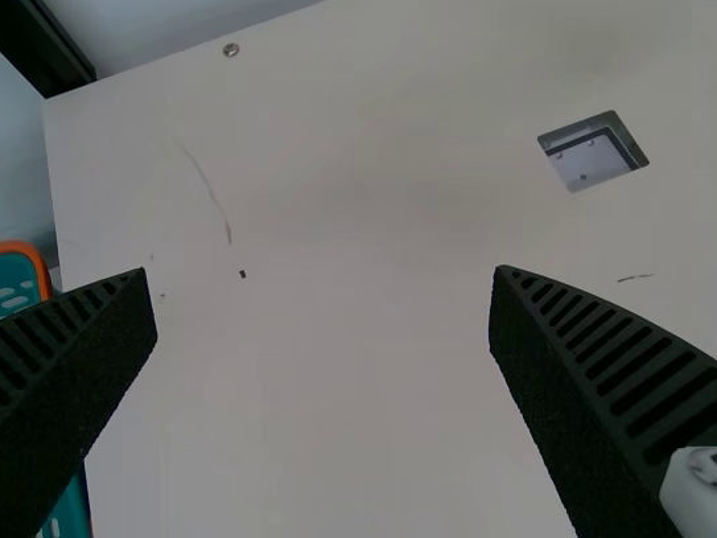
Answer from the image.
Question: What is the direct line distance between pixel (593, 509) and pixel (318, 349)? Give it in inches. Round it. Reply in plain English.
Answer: The Euclidean distance from pixel (593, 509) to pixel (318, 349) measures 10 in.

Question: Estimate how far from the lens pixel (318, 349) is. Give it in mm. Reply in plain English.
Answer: Seen from the camera, pixel (318, 349) lies at a depth of 328 mm.

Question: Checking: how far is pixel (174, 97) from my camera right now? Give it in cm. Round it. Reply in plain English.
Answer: The estimated depth of pixel (174, 97) from the camera is 42 cm.

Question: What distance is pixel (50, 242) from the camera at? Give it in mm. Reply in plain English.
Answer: The distance between the lens and pixel (50, 242) is 654 mm.

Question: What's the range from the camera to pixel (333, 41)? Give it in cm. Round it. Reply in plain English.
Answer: The depth of pixel (333, 41) is 42 cm.

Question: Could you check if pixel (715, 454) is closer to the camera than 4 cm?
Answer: nope

